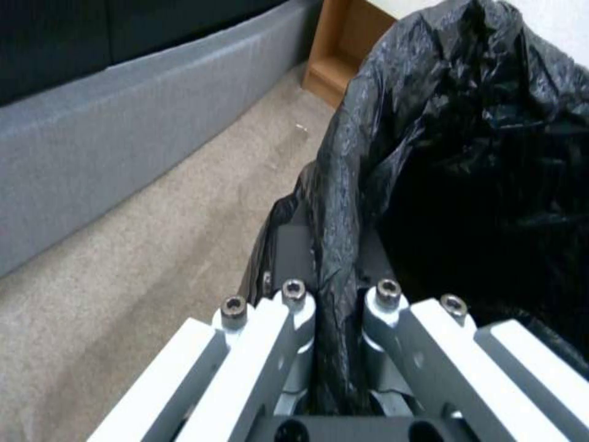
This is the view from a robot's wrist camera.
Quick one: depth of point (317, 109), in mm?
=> 1001
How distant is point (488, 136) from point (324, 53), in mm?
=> 1004
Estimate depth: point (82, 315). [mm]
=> 433
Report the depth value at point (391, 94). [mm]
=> 144
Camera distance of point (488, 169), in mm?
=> 185
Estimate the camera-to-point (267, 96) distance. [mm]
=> 939
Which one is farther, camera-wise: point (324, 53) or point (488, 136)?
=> point (324, 53)
